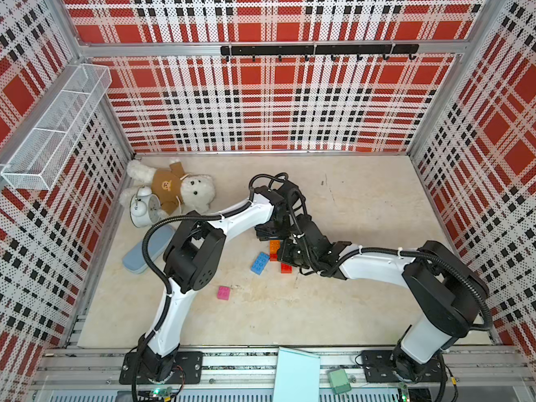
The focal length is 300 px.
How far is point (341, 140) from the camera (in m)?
1.251
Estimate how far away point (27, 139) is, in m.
0.676
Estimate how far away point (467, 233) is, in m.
0.961
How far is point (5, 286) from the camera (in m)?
0.662
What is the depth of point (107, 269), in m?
0.930
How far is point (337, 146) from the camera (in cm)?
127.4
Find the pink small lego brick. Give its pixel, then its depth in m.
(223, 291), 0.862 m
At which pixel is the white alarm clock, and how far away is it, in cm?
(144, 209), 92.7 cm
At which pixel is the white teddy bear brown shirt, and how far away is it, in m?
(177, 191), 1.027 m
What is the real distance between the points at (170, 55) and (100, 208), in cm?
57.8
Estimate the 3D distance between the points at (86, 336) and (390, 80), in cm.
122.3
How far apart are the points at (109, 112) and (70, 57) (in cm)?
21.9
